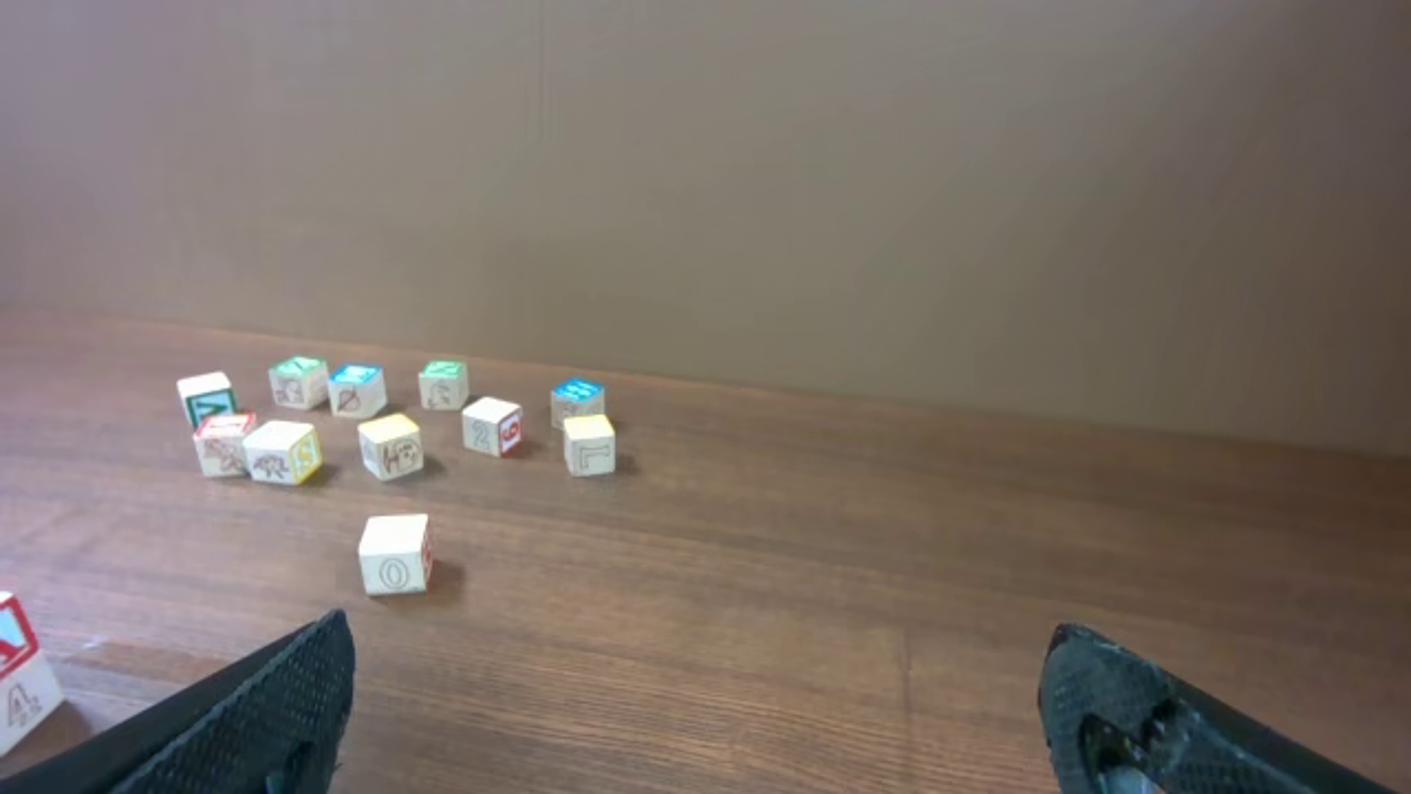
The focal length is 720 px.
If you covered the half of the photo that doesn't show the pale cube at 393,550, which half would stay visible, left or right?

left

In standard image coordinates, is the x value of the pale cube at 393,550 greater than half the image width?

no

